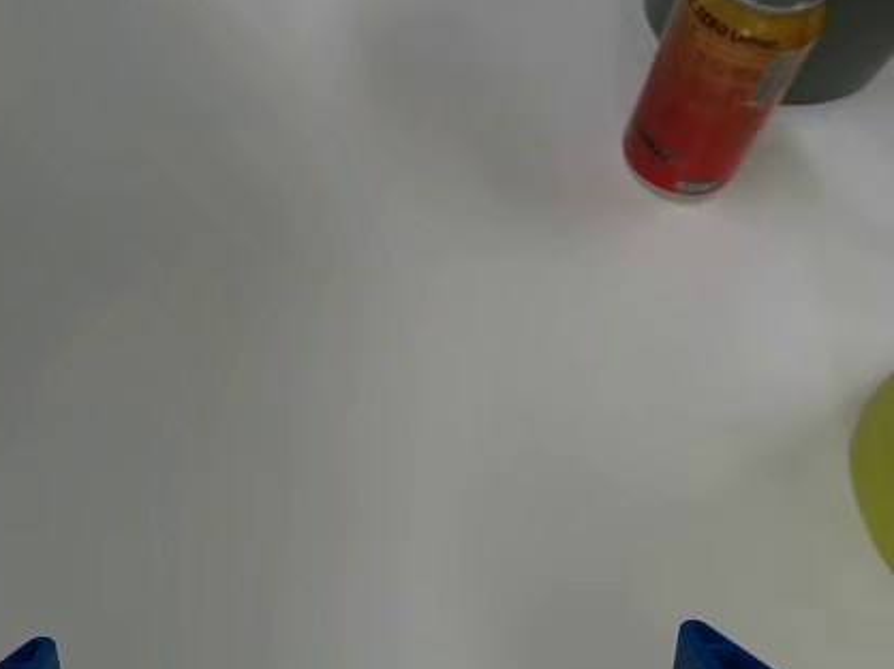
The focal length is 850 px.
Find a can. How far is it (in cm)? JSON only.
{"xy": [726, 65], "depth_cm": 37.9}
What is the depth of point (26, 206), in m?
0.446
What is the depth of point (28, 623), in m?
0.353
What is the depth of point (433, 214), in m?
0.458
